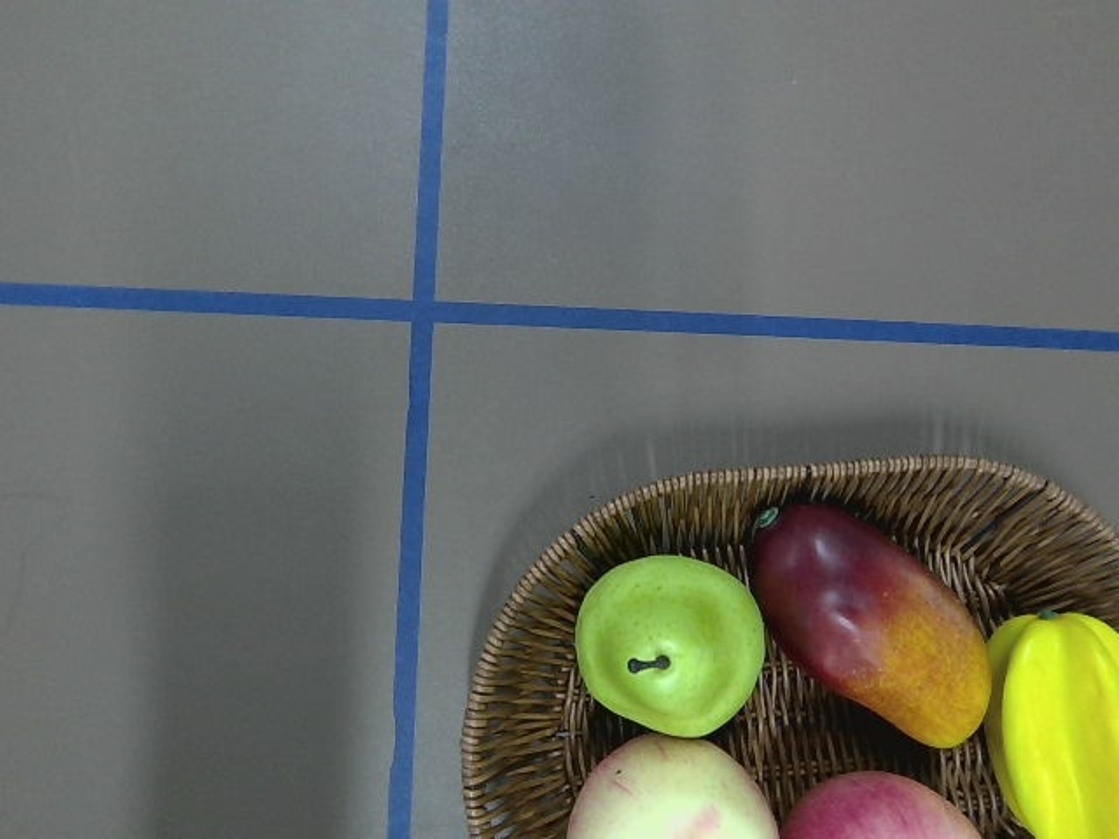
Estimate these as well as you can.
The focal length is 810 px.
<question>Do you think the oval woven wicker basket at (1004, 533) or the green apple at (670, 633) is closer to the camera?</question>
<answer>I'd say the green apple.</answer>
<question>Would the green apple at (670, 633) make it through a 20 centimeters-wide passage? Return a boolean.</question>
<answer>True</answer>
